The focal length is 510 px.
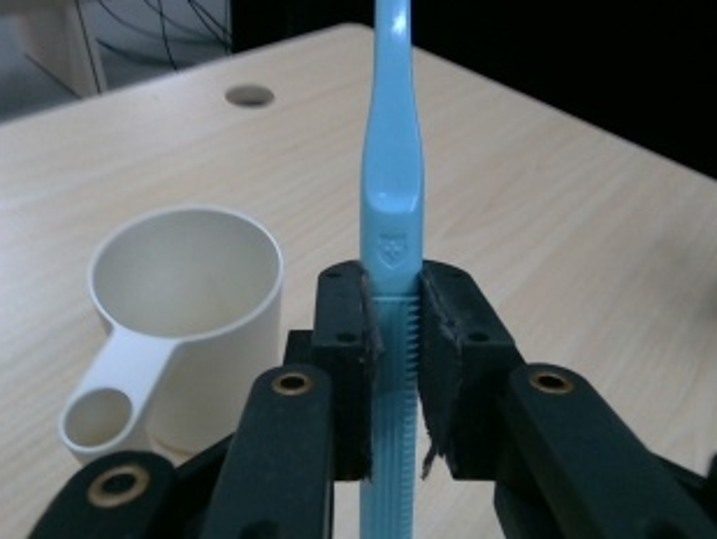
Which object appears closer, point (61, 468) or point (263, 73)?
point (61, 468)

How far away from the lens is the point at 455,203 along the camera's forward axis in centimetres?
41.2

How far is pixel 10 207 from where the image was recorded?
349mm

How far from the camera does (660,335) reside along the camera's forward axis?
0.336 meters

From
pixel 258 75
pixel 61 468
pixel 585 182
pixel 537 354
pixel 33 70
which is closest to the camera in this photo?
pixel 61 468

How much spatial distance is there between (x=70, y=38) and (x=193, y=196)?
139.6cm

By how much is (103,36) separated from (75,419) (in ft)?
5.866

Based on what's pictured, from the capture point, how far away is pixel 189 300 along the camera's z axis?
25.2cm

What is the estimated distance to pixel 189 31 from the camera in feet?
5.436

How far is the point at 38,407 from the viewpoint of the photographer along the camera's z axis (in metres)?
0.250

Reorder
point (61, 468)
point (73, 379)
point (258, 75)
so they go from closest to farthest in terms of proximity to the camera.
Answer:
point (61, 468) → point (73, 379) → point (258, 75)

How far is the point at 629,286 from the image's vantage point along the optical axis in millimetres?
367

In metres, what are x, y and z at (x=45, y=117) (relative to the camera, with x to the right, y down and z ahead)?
(-0.275, -0.134, 0.434)

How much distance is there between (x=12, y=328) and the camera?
0.281 meters

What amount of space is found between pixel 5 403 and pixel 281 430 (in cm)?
25.9

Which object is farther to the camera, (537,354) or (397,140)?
(537,354)

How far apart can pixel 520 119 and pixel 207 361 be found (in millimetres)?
451

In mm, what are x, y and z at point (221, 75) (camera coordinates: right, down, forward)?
(-144, -204, 526)

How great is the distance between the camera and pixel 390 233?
0.280ft

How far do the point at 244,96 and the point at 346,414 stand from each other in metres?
0.483

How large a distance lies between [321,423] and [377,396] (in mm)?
35

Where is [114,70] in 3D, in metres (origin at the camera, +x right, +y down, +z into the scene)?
(-0.788, -0.643, 1.607)
